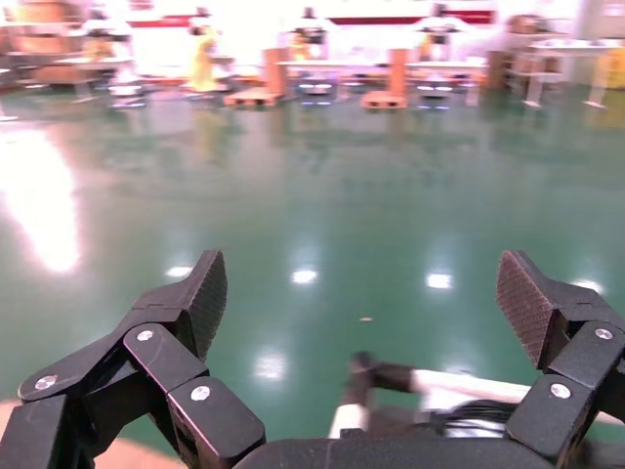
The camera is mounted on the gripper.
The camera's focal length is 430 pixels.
How far does the spot at x=242, y=188 lie from the point of view of this shot? Round it. 3.4 m.
How far does the spot at x=82, y=67 lie from the point of view of this shot? Round it. 6.1 m.
How far does the spot at x=610, y=96 lie from the point of view of this shot? Round it. 6.2 m.
